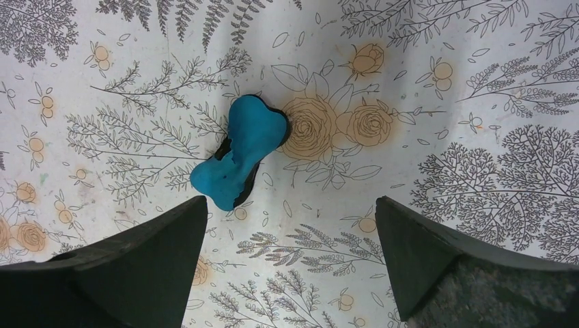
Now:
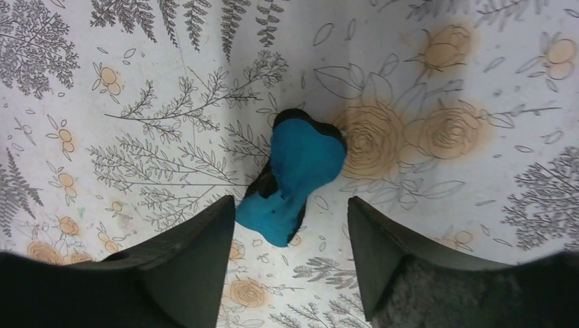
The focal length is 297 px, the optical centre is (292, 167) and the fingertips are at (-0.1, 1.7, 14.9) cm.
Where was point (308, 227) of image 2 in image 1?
[255, 202]
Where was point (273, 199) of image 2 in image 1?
[225, 161]
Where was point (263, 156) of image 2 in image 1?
[223, 134]
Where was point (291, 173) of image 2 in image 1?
[243, 142]
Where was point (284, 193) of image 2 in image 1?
[235, 156]
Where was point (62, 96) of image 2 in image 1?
[54, 66]
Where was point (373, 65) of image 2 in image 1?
[316, 67]
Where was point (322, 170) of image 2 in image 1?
[269, 141]
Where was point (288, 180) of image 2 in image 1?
[240, 147]
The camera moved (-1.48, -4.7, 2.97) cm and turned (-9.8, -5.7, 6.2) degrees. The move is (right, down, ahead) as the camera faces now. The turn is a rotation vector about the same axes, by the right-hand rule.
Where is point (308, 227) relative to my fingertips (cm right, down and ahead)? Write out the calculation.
Same point in image 1: (255, 202)
Lens distortion: small
With the camera's turn undone = (255, 202) rotated by (9.8, 5.7, -6.2) degrees = (286, 153)
Shift in y = 153 - 227 = -74 px
Pixels from centre = 153 - 167 = -14 px
Depth = (focal length · move down - pixels from centre · move ahead) / shift = (297 · (-4.7) - (-14) · 2.97) / (-74) = (-1395.9 - (-41.58)) / (-74) = -1354.32 / (-74) = 18.3 cm
Right of the camera = (x - centre x) · depth / focal length = (308 - 292) · 18.3 / 297 = 1.0 cm
Down from the camera = (y - centre y) · depth / focal length = (227 - 167) · 18.3 / 297 = 3.7 cm
From the fingertips = (right, down, depth) - fingertips = (1.0, 3.7, 18.3) - (-0.1, 1.7, 14.9) = (1.1, 2.0, 3.4) cm
Would closing now pinch that exact spot? no
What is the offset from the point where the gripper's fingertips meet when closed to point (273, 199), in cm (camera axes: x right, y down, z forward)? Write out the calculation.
Same point in image 1: (225, 161)
Lens distortion: small
With the camera's turn undone = (225, 161) rotated by (9.8, 5.7, -6.2) degrees = (252, 116)
Shift in y = 116 - 199 = -83 px
Pixels from centre = 116 - 167 = -51 px
Depth = (focal length · move down - pixels from centre · move ahead) / shift = (297 · (-4.7) - (-51) · 2.97) / (-83) = (-1395.9 - (-151.47)) / (-83) = -1244.43 / (-83) = 15.0 cm
Right of the camera = (x - centre x) · depth / focal length = (273 - 292) · 15.0 / 297 = -1.0 cm
Down from the camera = (y - centre y) · depth / focal length = (199 - 167) · 15.0 / 297 = 1.6 cm
From the fingertips = (right, down, depth) - fingertips = (-1.0, 1.6, 15.0) - (-0.1, 1.7, 14.9) = (-0.9, -0.1, 0.1) cm
Would closing now pinch that exact spot? yes
